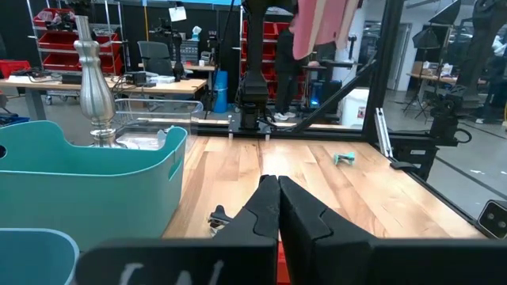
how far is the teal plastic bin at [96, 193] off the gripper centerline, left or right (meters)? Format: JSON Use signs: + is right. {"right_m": -0.176}
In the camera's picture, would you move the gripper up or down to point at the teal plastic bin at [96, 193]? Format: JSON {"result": "down"}
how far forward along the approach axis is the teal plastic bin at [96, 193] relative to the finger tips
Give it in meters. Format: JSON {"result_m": 0.134}
